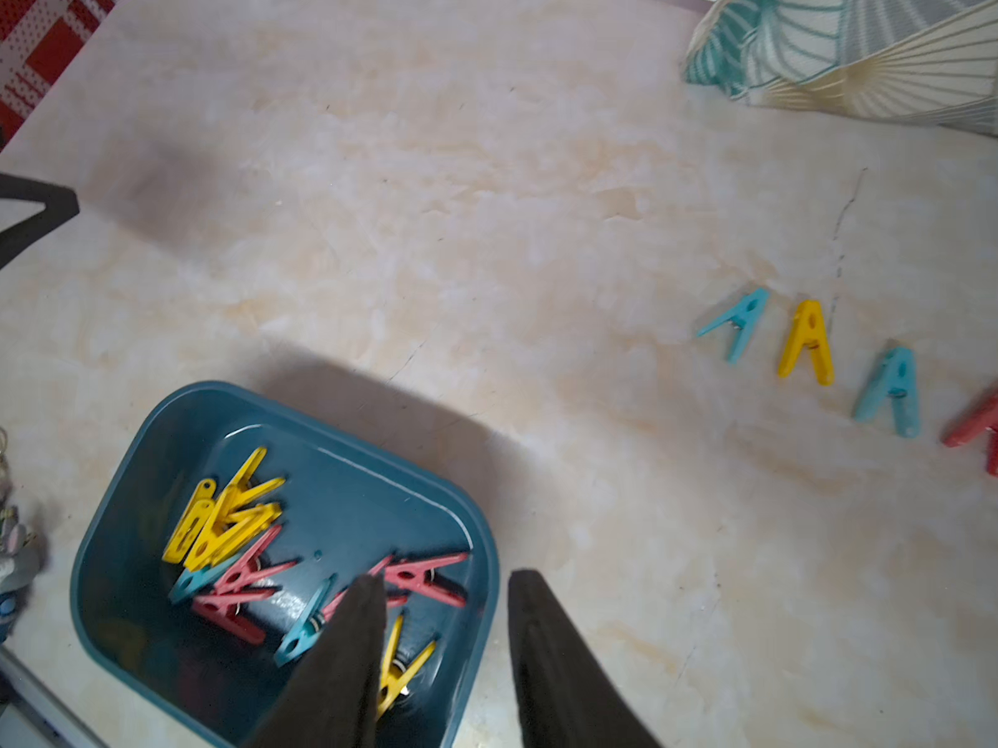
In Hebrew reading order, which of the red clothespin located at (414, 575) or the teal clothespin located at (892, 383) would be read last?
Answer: The red clothespin.
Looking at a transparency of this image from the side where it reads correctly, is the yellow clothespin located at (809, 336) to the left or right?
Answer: Right.
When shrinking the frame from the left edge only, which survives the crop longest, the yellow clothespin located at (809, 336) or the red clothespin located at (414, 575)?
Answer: The yellow clothespin.
